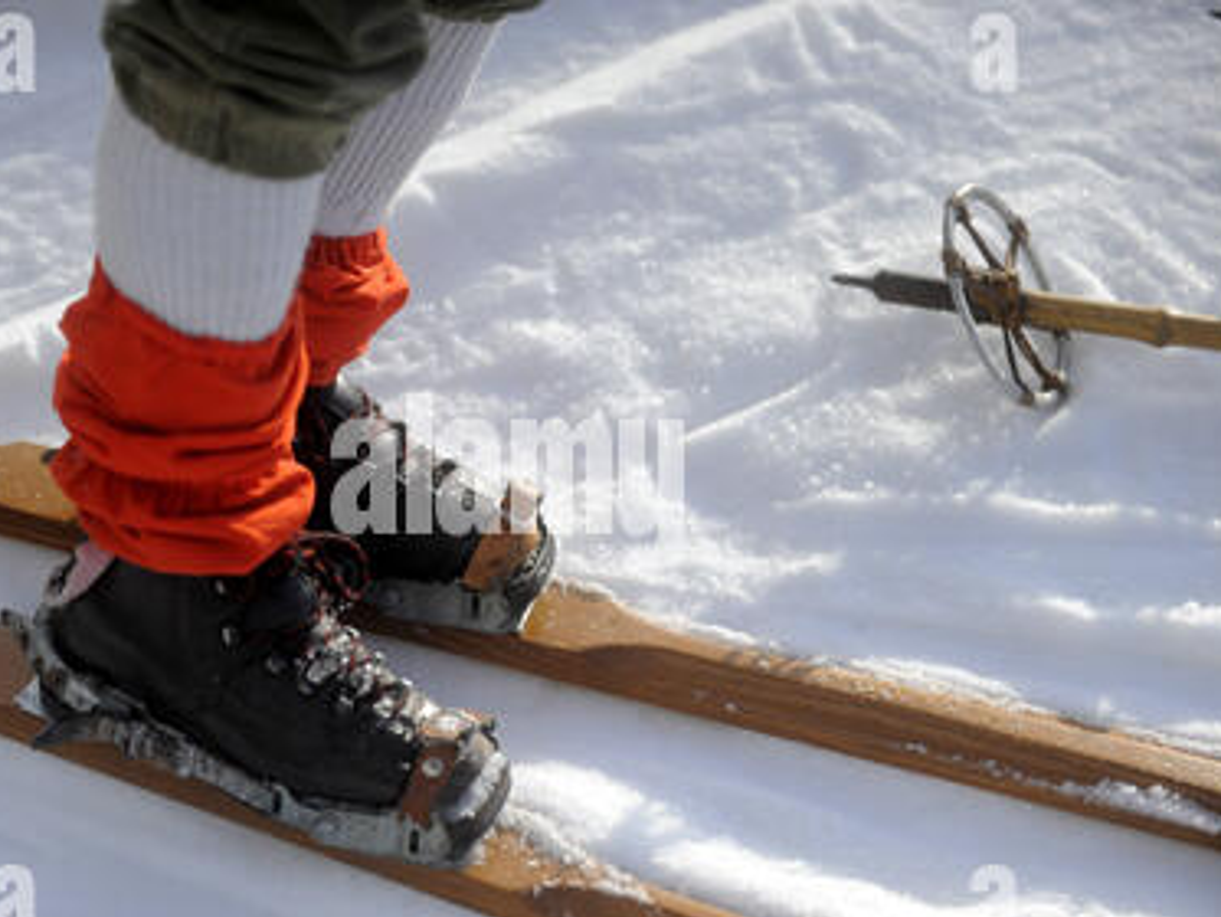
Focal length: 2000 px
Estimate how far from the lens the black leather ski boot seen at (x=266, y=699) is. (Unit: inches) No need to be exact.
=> It's about 44 in away.
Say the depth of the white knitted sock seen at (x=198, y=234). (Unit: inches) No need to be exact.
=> I'd estimate 37 in.
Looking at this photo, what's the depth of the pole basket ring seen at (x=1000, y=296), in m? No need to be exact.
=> The pole basket ring seen at (x=1000, y=296) sits about 1.33 m away.
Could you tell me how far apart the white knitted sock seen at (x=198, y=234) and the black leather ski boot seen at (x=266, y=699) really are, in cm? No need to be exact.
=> Looks like 28 cm.
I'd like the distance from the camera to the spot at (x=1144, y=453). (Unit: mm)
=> It's about 1365 mm away.
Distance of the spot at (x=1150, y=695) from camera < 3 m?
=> Yes.
